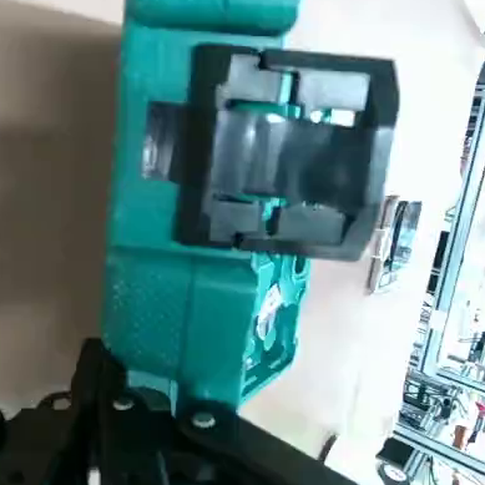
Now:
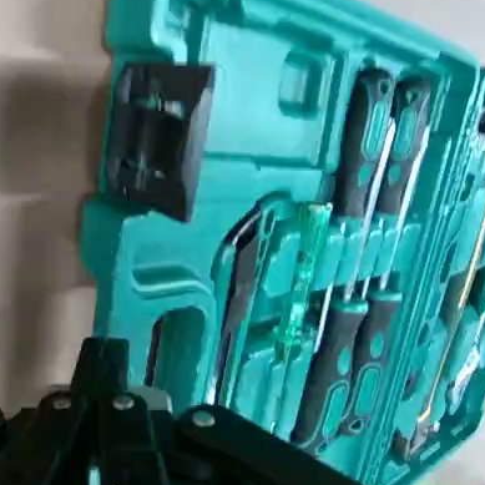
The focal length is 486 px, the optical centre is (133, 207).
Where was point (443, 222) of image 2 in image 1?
hidden
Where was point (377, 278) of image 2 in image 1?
hidden
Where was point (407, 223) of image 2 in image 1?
hidden
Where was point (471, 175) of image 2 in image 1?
hidden
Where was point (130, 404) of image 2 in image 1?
on the gripper
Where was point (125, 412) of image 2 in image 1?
on the gripper
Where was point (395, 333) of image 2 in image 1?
hidden
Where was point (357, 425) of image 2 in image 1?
hidden
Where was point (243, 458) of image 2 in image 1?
on the gripper
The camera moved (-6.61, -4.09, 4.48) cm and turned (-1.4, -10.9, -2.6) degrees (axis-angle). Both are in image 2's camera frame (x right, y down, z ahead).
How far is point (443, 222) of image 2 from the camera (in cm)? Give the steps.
Match in image 1: hidden, so can't triangulate
Depth by eye ≈ 31.3 cm
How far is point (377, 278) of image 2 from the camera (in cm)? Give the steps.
Match in image 1: hidden, so can't triangulate
Depth by eye ≈ 30.2 cm
